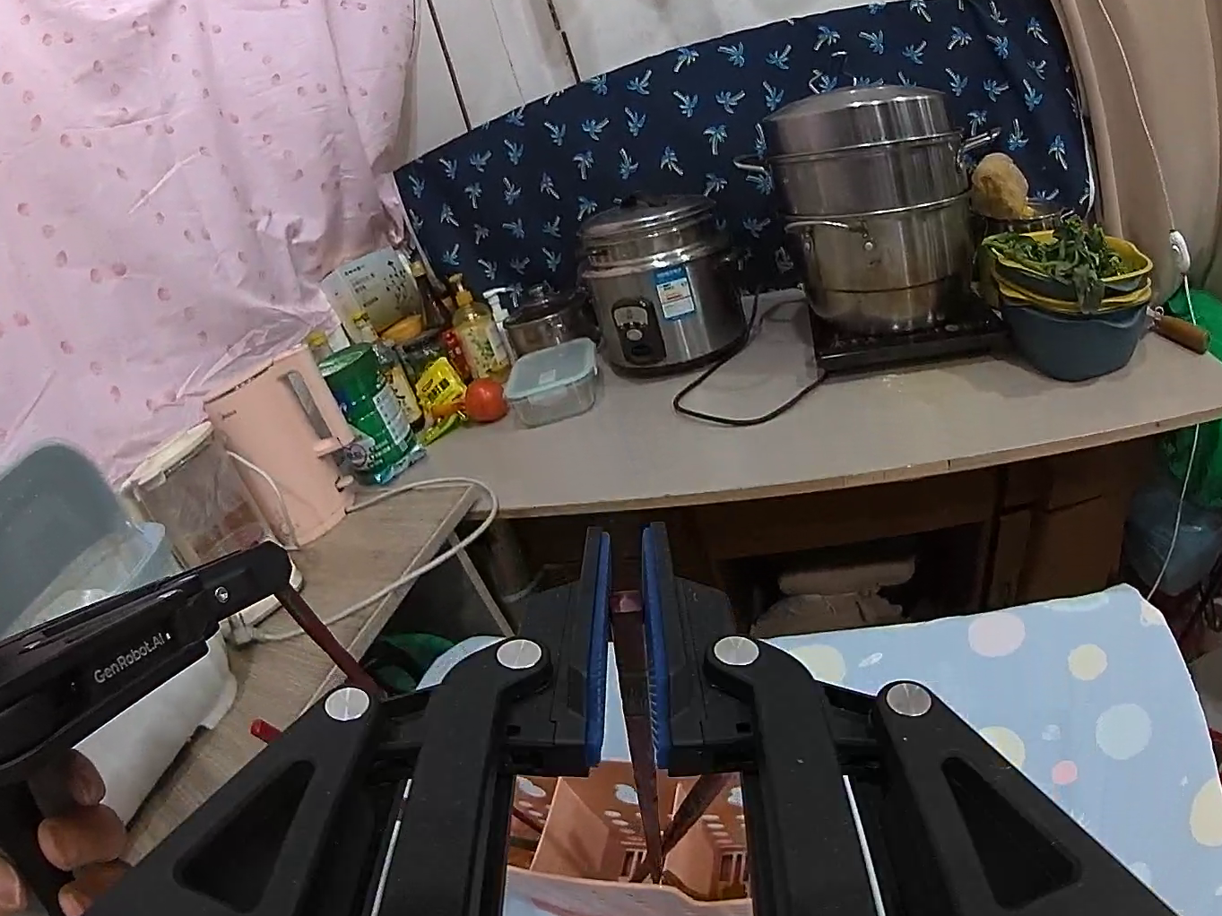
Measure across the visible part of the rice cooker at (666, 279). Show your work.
True size ≈ 23.7 cm
Edge pixels: (592, 301), (735, 260)
Size in pixels = √((735 - 592)² + (301 - 260)²) = 149 px
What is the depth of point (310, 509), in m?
0.664
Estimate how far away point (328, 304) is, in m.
1.017
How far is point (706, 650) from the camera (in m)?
0.079
